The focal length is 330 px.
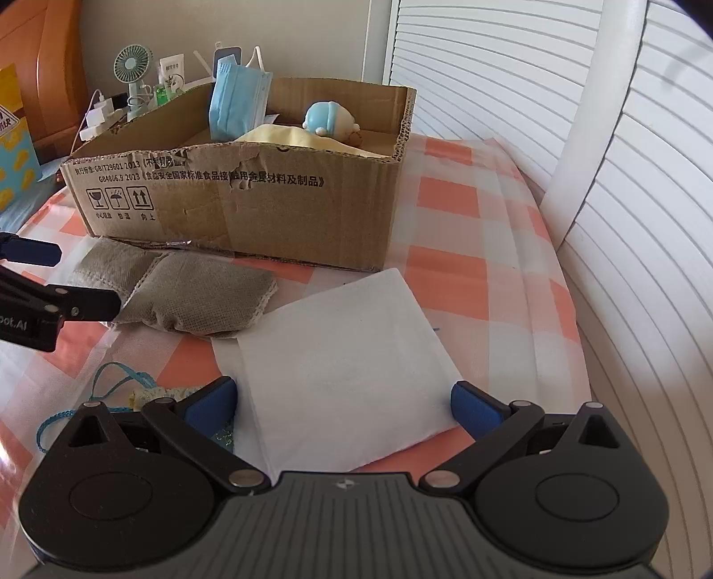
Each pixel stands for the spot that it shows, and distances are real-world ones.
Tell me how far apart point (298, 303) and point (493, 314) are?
0.115m

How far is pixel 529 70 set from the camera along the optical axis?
297 mm

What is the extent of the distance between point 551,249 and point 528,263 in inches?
1.93

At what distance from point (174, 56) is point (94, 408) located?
0.736 metres

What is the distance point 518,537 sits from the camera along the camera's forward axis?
1.48 inches

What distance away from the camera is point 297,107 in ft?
1.133

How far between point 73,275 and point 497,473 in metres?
0.265

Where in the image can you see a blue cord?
(144, 378)

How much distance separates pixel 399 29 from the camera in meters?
0.637

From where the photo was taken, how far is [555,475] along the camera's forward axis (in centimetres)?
5.1

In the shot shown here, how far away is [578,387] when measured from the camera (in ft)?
0.508

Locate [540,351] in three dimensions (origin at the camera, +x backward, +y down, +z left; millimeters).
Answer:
(-170, 27, -114)

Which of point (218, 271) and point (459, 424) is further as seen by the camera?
point (218, 271)

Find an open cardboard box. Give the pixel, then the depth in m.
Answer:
(276, 223), 0.184 m

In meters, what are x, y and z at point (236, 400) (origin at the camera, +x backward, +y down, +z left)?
(-0.139, 0.042, 0.050)

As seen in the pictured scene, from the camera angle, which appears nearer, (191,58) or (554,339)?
(554,339)

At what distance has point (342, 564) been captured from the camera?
0.037 metres

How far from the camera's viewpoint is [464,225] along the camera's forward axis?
0.247 metres

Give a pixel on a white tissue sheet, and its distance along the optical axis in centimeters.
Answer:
(343, 356), 16.0 centimeters

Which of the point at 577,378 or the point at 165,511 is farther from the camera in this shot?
the point at 577,378
